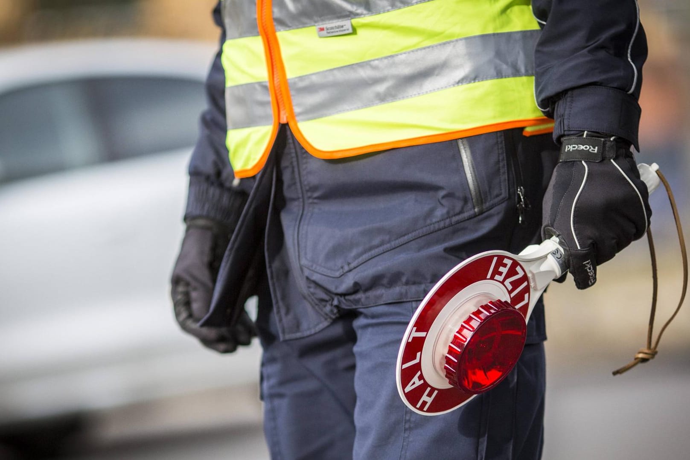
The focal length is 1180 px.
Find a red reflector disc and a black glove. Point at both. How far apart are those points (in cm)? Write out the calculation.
Red reflector disc: at (486, 347), depth ≈ 112.1 cm
Black glove: at (594, 203), depth ≈ 113.5 cm
Offset across the image ≈ 17.4 cm
Depth offset = 113.5 - 112.1 = 1.4 cm
Total distance = sqrt(offset across the image^2 + depth offset^2) = sqrt(17.4^2 + 1.4^2) = 17.5 cm
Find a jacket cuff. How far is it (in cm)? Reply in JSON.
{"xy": [598, 113], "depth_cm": 115.7}
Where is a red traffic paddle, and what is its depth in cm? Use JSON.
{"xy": [476, 323], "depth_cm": 110.3}
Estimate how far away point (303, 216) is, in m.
1.32
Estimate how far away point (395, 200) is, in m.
1.23
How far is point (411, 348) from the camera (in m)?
1.10
